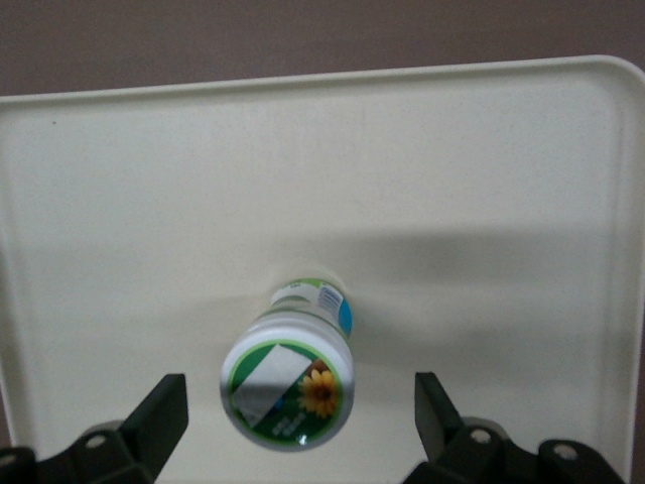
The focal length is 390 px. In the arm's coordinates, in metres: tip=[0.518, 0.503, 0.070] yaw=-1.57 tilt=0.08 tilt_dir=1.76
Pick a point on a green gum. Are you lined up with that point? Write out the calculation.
Green gum: at (290, 379)
Where the gripper would land: (302, 376)
Error right in the picture ≈ -0.004 m
Error up in the picture ≈ 0.001 m
Picture right, in the arm's axes = (cos(yaw), sin(yaw)) = (cos(-1.57), sin(-1.57)) = (0.001, -1.000)
Picture up, in the arm's axes = (-sin(yaw), cos(yaw)) = (1.000, 0.001)
Move = error right × picture right + error up × picture up = -0.004 × (0.001, -1.000) + 0.001 × (1.000, 0.001) = (0.001, 0.004) m
Target = tip + move = (0.518, 0.503) + (0.001, 0.004) = (0.519, 0.507) m
Distance to move = √(0.001² + 0.004²) = 0.004 m
Lined up (within 0.02 m)? 0.004 < 0.02, so yes
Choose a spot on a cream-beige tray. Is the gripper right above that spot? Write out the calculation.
Cream-beige tray: at (485, 151)
Where the gripper would land: (302, 376)
Error right in the picture ≈ 0.092 m
Error up in the picture ≈ 0.093 m
Picture right, in the arm's axes = (cos(yaw), sin(yaw)) = (cos(-1.57), sin(-1.57)) = (0.001, -1.000)
Picture up, in the arm's axes = (-sin(yaw), cos(yaw)) = (1.000, 0.001)
Move = error right × picture right + error up × picture up = 0.092 × (0.001, -1.000) + 0.093 × (1.000, 0.001) = (0.093, -0.092) m
Target = tip + move = (0.518, 0.503) + (0.093, -0.092) = (0.611, 0.411) m
Distance to move = √(0.093² + (-0.092)²) = 0.131 m
Lined up (within 0.02 m)? 0.131 ≥ 0.02, so no
